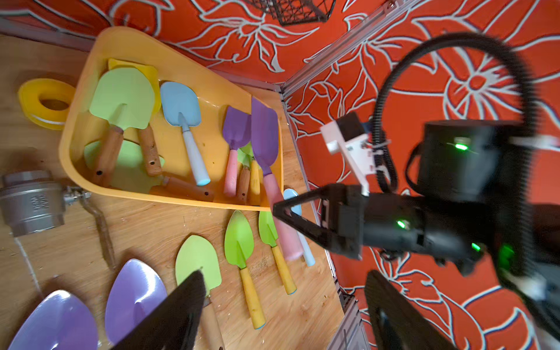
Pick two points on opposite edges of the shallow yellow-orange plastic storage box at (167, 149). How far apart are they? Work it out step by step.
Real size ~ 24.9 cm
Opposite edges: (161, 202), (179, 53)
Size in the image = sqrt((179 - 161)**2 + (202 - 53)**2) = 150 px
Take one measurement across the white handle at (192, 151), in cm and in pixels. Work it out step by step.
Real size ~ 10.8 cm
Opposite edges: (185, 130), (204, 185)
Size in the image = sqrt((204 - 185)**2 + (185 - 130)**2) = 58 px
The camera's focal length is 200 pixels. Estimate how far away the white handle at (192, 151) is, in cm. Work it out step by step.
Distance = focal length * real size / size in the image = 200 * 10.8 / 58 = 37.2 cm
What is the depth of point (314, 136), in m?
0.695
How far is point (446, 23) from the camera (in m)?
0.441
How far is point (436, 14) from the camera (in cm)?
45.0
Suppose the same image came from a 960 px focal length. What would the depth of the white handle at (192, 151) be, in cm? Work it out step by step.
Distance = focal length * real size / size in the image = 960 * 10.8 / 58 = 178.8 cm
